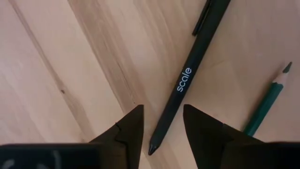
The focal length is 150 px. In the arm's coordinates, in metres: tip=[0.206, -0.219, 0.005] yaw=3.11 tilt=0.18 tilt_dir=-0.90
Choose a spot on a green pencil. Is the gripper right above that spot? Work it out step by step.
Green pencil: pixel (265, 104)
Going straight down, the gripper lands at: (166, 102)
Offset right in the image ≈ 0.080 m
Offset up in the image ≈ 0.001 m
Image right, in the arm's axes = (cos(yaw), sin(yaw)) = (cos(3.11), sin(3.11)) = (-1.000, 0.032)
Image up, in the arm's axes = (-sin(yaw), cos(yaw)) = (-0.032, -1.000)
Move = offset right × image right + offset up × image up = 0.080 × (-1.000, 0.032) + 0.001 × (-0.032, -1.000) = (-0.080, 0.002) m
Target = tip + move = (0.206, -0.219) + (-0.080, 0.002) = (0.126, -0.217) m
Distance to move = √((-0.080)² + 0.002²) = 0.080 m
Lined up (within 0.02 m)? 0.080 ≥ 0.02, so no
